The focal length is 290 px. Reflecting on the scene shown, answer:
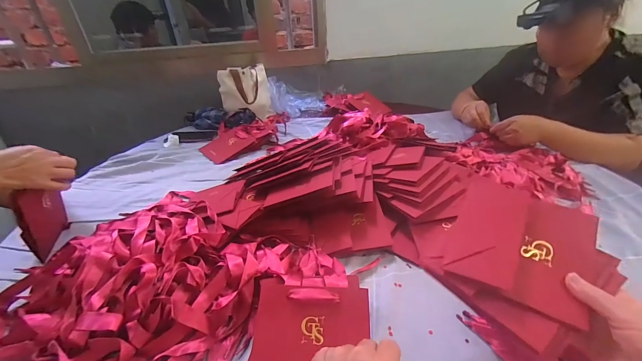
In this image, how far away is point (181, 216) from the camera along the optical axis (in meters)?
0.549

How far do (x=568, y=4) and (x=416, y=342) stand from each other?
0.874 meters

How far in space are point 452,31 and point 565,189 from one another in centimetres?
102.0

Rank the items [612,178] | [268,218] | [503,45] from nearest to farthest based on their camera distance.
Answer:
[268,218], [612,178], [503,45]

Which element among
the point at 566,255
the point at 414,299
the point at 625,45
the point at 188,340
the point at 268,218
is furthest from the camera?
the point at 625,45

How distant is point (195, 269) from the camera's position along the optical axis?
435 millimetres

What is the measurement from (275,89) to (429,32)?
2.640 ft

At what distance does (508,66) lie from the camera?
102.4 centimetres

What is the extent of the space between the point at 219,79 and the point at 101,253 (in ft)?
2.718

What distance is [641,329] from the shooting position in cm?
25.5

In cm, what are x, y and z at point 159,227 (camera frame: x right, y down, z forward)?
(-26.8, 7.8, 48.0)

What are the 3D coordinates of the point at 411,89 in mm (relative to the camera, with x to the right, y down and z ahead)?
(465, -471, 1491)

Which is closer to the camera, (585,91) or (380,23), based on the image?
(585,91)

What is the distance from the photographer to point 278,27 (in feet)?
6.074

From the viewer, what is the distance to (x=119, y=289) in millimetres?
403

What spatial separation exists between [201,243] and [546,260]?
1.624 feet

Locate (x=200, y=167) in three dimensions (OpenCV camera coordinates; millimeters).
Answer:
(-356, -40, 853)

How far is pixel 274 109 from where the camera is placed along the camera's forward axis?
1.172m

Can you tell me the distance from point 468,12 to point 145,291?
157.9 centimetres

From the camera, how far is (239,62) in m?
1.436

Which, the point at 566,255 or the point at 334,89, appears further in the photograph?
the point at 334,89

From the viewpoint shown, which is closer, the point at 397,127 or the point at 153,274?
the point at 153,274

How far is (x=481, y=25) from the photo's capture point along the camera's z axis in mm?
1325
